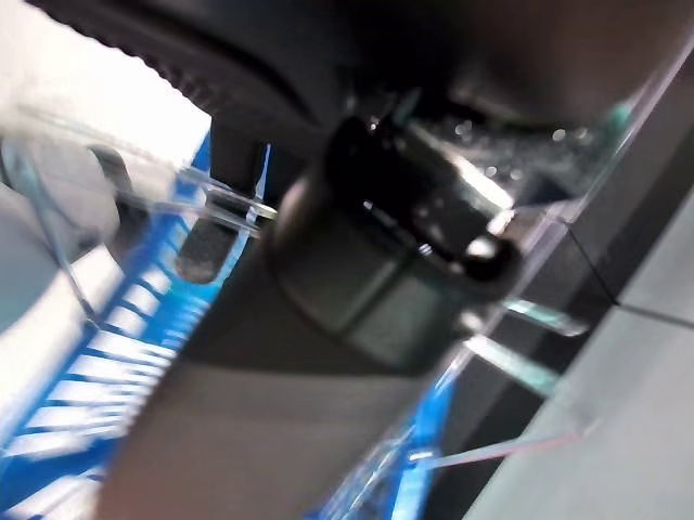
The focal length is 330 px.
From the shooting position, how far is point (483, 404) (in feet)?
2.12

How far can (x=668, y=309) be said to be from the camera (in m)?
0.66

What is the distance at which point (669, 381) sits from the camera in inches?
23.21

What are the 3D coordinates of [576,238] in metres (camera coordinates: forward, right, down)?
(0.639, 0.446, -0.070)

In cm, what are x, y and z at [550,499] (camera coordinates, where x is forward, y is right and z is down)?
(61.2, 38.3, 43.5)

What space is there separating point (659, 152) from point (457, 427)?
0.72 meters

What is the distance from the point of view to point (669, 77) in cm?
63.8

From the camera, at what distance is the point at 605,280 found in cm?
70.3

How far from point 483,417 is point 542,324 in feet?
0.74

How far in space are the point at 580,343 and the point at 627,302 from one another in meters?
0.14

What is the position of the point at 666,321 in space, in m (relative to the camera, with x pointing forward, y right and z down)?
(0.649, 0.644, 0.097)

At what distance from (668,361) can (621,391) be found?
10.1 cm

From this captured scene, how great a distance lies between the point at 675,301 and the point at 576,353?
0.707 ft

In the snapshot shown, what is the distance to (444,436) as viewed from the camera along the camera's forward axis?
62.3 centimetres

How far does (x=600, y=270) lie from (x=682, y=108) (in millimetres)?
392

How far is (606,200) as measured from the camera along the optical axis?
0.65 metres

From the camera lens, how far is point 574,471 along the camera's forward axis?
0.61 m

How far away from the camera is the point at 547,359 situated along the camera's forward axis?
0.69 meters
